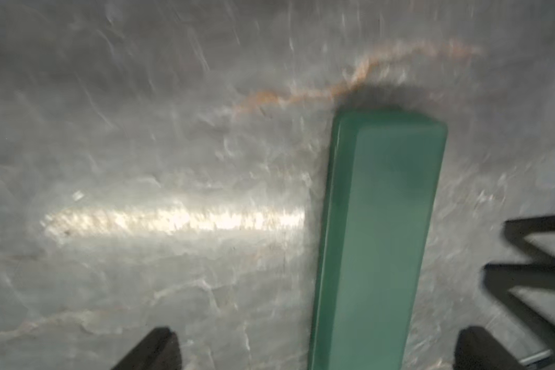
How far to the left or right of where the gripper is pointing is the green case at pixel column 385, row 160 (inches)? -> 1.7in right or so.
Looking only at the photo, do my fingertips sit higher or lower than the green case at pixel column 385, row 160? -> The fingertips are lower in the photo.
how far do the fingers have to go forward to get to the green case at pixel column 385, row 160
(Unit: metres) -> 0.117m in the pointing direction.
